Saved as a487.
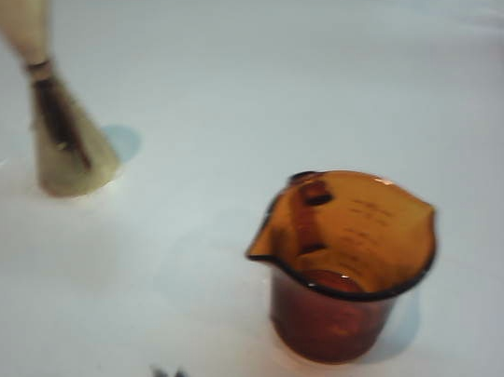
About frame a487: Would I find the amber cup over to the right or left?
right
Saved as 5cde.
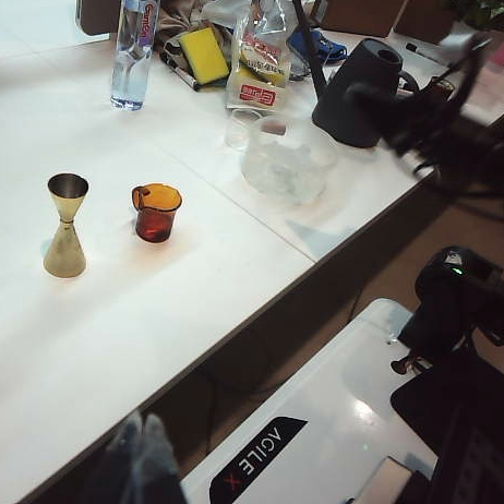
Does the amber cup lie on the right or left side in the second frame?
left
